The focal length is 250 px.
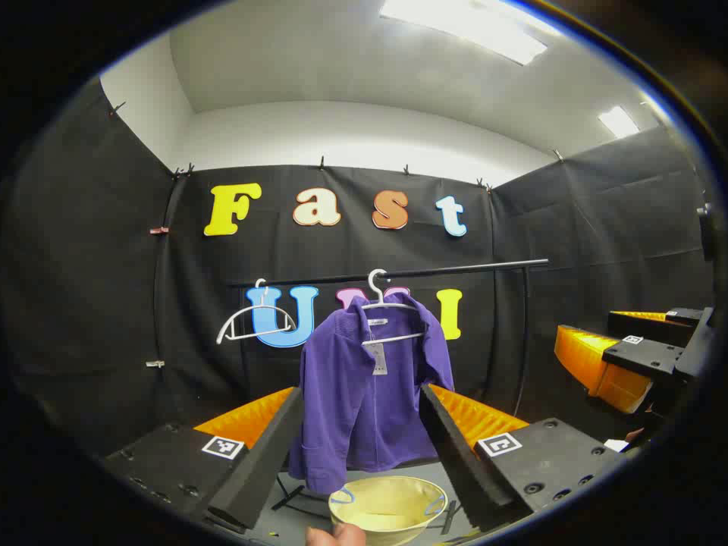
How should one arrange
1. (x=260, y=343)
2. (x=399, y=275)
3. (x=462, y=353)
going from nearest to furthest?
(x=399, y=275), (x=260, y=343), (x=462, y=353)

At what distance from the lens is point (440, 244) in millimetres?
1271

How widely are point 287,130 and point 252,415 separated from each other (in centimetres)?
195.9

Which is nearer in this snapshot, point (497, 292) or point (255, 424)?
point (255, 424)

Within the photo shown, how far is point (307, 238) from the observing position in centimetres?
111.7

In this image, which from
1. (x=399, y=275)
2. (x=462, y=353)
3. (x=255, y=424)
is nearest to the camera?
(x=255, y=424)

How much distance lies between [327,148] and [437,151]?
845 millimetres

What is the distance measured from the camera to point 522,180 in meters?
1.125

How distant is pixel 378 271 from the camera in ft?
1.960

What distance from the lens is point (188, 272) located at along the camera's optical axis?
3.087ft

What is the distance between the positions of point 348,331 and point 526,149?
103.20 inches

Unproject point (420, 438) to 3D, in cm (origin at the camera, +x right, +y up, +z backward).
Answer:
(19.0, -62.1, -60.9)

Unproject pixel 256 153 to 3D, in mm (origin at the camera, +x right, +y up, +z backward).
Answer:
(-744, 952, -1381)

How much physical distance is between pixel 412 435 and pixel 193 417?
106.9 centimetres

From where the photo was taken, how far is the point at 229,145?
1.345m

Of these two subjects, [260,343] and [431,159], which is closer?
[260,343]

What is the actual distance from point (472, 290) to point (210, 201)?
150.7cm

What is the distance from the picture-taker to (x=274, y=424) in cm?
9.5

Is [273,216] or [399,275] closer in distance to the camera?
[399,275]

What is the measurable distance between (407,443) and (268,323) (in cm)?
79.5

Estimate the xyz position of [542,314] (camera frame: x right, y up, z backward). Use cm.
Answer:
(84.1, -21.5, -89.8)

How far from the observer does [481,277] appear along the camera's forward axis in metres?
1.258

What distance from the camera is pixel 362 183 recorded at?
125.1 cm
